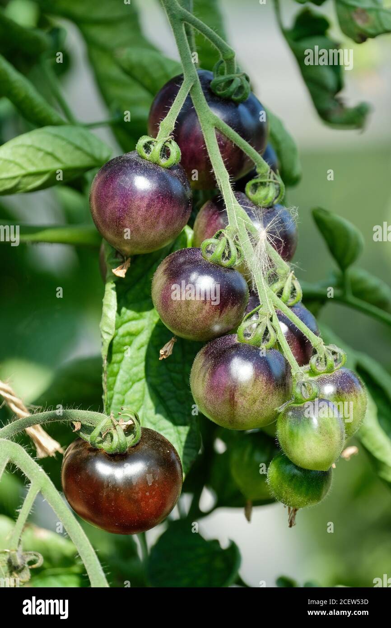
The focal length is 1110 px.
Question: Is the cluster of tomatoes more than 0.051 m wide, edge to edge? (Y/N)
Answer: Y

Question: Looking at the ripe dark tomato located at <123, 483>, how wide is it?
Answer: ~0.042 m

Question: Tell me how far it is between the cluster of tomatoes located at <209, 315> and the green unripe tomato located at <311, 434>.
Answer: ~0.056 m

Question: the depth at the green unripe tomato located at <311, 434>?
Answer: ~0.372 m

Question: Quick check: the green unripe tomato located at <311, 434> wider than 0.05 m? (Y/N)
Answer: N

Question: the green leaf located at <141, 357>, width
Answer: ~0.039 m

